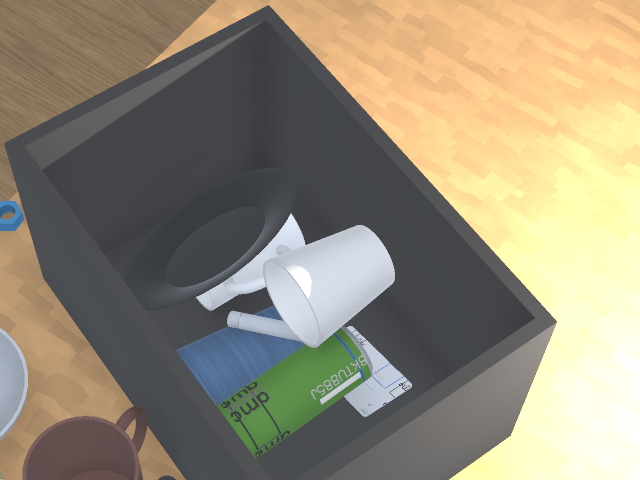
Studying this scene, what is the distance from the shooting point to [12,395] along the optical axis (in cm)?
115.8

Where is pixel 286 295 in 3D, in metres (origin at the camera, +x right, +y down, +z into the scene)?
(-0.028, 0.046, 1.089)

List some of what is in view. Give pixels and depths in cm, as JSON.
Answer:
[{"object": "nut", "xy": [14, 220], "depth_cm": 125.7}, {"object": "mug", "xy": [88, 449], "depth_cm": 109.8}]

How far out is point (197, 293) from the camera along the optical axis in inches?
42.24

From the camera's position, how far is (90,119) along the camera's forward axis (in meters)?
1.08

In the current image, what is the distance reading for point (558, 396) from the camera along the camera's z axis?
1196 mm

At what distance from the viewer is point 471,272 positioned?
3.414 ft

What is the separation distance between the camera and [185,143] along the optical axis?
3.929 feet

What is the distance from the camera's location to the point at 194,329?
1.22 meters

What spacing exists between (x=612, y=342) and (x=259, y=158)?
1.267 feet

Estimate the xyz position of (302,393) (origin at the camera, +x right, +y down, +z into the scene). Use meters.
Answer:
(-0.014, 0.122, 1.043)

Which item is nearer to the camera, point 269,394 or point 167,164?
point 269,394

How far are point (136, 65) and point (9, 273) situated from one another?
4.072 feet

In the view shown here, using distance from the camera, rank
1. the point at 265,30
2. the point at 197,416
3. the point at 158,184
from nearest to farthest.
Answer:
1. the point at 197,416
2. the point at 265,30
3. the point at 158,184

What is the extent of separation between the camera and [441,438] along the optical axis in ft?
3.38

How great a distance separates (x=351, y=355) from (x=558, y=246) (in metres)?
0.32

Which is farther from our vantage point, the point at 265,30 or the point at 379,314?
the point at 379,314
